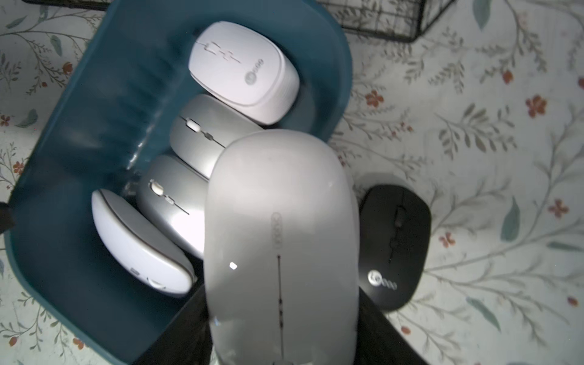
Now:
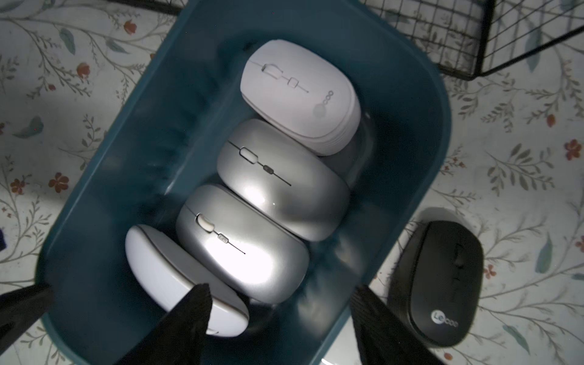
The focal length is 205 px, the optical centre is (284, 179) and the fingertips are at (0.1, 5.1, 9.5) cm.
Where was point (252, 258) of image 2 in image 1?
[195, 218]
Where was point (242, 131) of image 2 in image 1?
[190, 105]
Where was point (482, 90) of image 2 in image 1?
[428, 53]
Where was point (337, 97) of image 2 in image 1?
[267, 65]
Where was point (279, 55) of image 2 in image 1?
[219, 34]
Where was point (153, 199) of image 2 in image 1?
[120, 171]
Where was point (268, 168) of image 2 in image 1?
[208, 135]
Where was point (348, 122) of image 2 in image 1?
[279, 87]
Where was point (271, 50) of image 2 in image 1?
[213, 30]
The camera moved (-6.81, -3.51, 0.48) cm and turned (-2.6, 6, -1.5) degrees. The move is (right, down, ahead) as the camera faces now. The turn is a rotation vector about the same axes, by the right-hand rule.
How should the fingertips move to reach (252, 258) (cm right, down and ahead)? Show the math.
Same point in image 1: (195, 218)
Lens distortion: small
With the camera's turn undone = (195, 218) rotated by (2.6, -6, 1.5) degrees = (168, 208)
Parallax in x = 168 − 252 = -84 px
Pixels from centre = 168 − 284 = -116 px
Depth = (focal length × move right − pixels from centre × move ahead) ÷ parallax = (205 × (-6.81) − (-116) × 0.48) ÷ (-84) = (-1396.05 − (-55.68)) ÷ (-84) = -1340.37 ÷ (-84) = 16.0 cm
Right of the camera ≈ -2.5 cm
Down from the camera ≈ 5.7 cm
Offset = (right, down, depth) − fingertips = (-2.5, 5.7, 16.0) − (0.1, 5.1, 9.5) = (-2.6, 0.6, 6.5) cm
Between the fingers? no
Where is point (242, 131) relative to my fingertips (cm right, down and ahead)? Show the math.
Same point in image 1: (190, 105)
Lens distortion: small
With the camera's turn undone = (190, 105) rotated by (2.6, -6, 1.5) degrees = (163, 87)
Parallax in x = 163 − 242 = -79 px
Pixels from centre = 163 − 284 = -121 px
Depth = (focal length × move right − pixels from centre × move ahead) ÷ parallax = (205 × (-6.81) − (-121) × 0.48) ÷ (-79) = (-1396.05 − (-58.08)) ÷ (-79) = -1337.97 ÷ (-79) = 16.9 cm
Right of the camera ≈ -3.5 cm
Down from the camera ≈ -3.7 cm
Offset = (right, down, depth) − fingertips = (-3.5, -3.7, 16.9) − (0.1, 5.1, 9.5) = (-3.6, -8.8, 7.4) cm
Between the fingers? no
